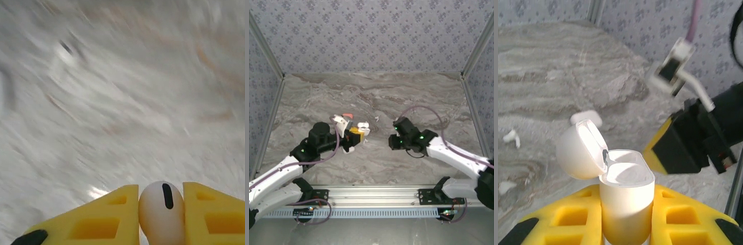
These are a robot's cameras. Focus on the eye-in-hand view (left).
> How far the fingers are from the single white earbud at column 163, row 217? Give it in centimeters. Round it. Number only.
1
